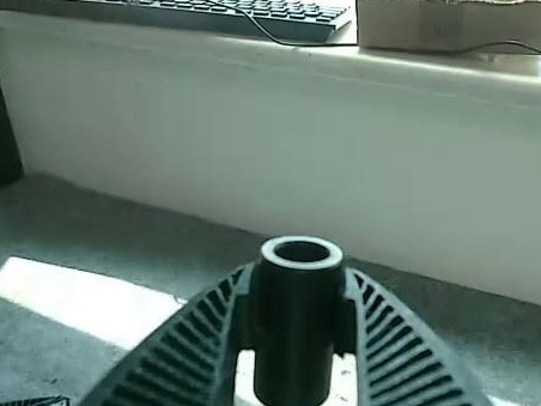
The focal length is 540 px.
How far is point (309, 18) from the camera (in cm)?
56.4
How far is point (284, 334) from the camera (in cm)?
11.0
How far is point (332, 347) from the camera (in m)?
0.116
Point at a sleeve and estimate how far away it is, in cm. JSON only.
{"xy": [299, 328], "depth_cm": 10.9}
